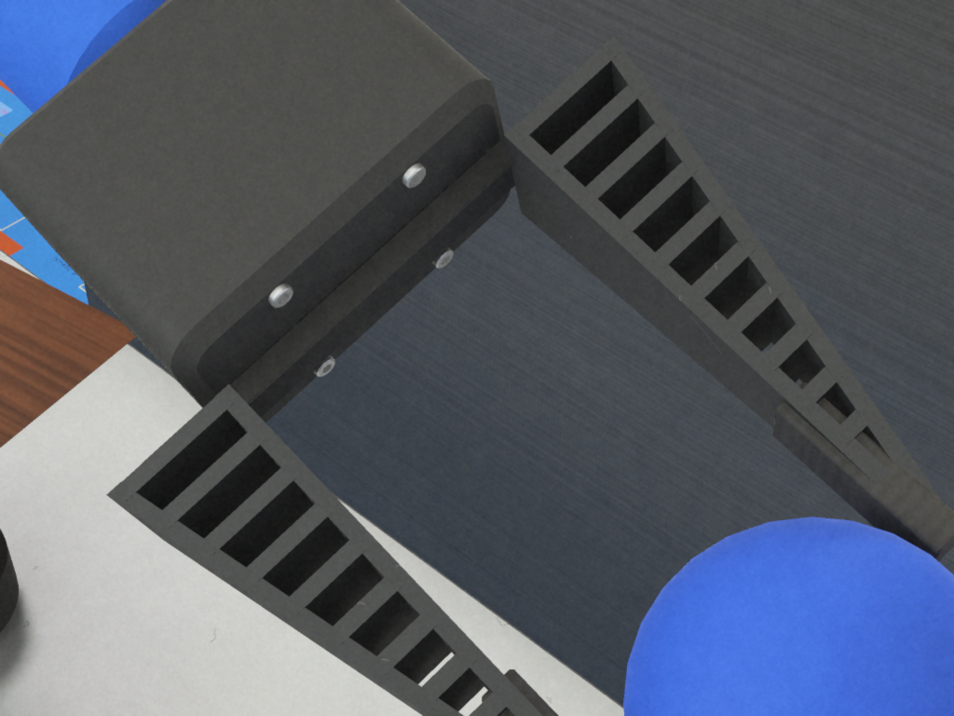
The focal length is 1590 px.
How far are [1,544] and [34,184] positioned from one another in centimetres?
46.4

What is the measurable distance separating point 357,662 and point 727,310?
0.324ft

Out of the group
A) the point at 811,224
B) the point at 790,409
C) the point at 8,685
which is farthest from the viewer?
the point at 811,224

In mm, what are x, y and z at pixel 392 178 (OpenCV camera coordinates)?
(-16, -34, 298)

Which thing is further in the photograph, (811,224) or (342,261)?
(811,224)

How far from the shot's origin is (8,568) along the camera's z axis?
733mm

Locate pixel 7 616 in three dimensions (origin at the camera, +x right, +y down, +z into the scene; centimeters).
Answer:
(-21.7, 11.9, 73.6)

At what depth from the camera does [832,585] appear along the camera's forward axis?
0.255 meters

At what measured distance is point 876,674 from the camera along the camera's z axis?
246 mm

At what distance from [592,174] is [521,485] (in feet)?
2.787

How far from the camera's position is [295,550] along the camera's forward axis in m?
0.286

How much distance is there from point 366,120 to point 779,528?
107 mm

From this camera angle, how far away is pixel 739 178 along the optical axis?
845 millimetres

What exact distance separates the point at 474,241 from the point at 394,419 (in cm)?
23.8

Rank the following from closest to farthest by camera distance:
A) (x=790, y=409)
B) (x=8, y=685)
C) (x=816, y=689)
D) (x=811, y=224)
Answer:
(x=816, y=689)
(x=790, y=409)
(x=8, y=685)
(x=811, y=224)

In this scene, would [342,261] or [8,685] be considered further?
[8,685]

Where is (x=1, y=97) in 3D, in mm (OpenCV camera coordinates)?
(-769, -421, 2580)

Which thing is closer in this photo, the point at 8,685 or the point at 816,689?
the point at 816,689

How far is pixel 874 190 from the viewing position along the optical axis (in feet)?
2.579

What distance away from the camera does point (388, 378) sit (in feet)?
3.958

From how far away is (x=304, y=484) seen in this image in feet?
0.943

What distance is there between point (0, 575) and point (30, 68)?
0.445 m

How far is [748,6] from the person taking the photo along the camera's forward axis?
78.0 centimetres
